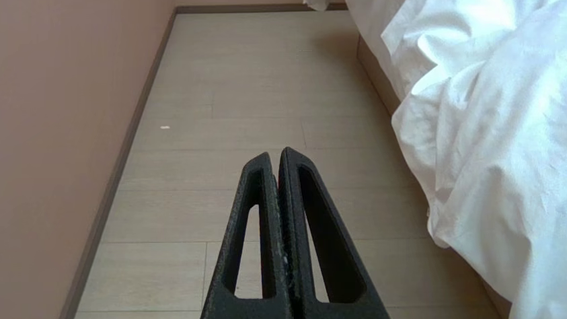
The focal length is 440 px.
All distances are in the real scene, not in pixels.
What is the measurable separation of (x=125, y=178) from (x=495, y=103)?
3.133 ft

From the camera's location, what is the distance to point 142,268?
973mm

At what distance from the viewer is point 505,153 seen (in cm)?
50.1

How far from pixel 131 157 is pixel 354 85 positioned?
2.696ft

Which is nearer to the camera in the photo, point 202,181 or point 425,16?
point 425,16

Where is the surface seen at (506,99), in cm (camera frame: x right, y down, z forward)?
(25.5, -6.7, 53.4)

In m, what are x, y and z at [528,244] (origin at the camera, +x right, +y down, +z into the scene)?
(0.252, 0.089, 0.472)

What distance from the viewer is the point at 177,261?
994 mm

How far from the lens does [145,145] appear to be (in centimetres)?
129.9

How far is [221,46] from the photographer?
5.871 feet

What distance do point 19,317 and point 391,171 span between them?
98.3 cm

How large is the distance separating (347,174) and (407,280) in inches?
14.21

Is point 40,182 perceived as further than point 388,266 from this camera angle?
No

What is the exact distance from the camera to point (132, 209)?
110.6 centimetres

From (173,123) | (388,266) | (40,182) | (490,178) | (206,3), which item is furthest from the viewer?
(206,3)

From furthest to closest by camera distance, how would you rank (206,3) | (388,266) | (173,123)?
1. (206,3)
2. (173,123)
3. (388,266)

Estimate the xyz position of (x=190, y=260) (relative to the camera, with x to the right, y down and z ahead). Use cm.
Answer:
(-21.9, 23.7, 99.6)

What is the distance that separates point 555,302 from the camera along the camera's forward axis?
0.46 meters

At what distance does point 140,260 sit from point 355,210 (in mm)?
553

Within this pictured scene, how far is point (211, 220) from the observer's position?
109.7 centimetres

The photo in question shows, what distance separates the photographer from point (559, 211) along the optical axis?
0.47m

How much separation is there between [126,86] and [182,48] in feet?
1.88

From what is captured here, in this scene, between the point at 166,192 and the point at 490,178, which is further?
the point at 166,192
